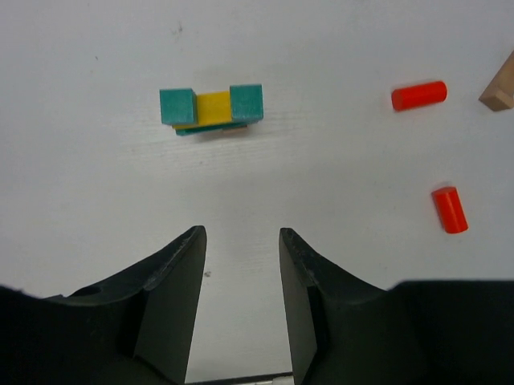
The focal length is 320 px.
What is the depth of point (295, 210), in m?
0.363
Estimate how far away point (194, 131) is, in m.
0.291
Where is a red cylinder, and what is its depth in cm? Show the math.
Pixel: (420, 95)
Edge pixels: (417, 85), (421, 106)
Size in the image = sqrt((421 - 417)^2 + (106 - 85)^2) = 21 px
Physical size: about 2.3 cm
Distance from the camera = focal length * physical size / size in the image = 320 * 2.3 / 21 = 35.0 cm
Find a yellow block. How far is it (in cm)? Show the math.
Pixel: (213, 106)
Edge pixels: (199, 94), (203, 126)
Size in the image = sqrt((203 - 199)^2 + (126 - 94)^2) = 32 px
Physical size: about 2.6 cm
Distance from the camera = focal length * physical size / size in the image = 320 * 2.6 / 32 = 26.0 cm
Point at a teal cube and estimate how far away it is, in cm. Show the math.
Pixel: (177, 102)
Edge pixels: (177, 89), (179, 124)
Size in the image = sqrt((179 - 177)^2 + (124 - 89)^2) = 35 px
Physical size: about 2.6 cm
Distance from the camera = focal length * physical size / size in the image = 320 * 2.6 / 35 = 23.8 cm
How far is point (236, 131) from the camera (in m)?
0.349
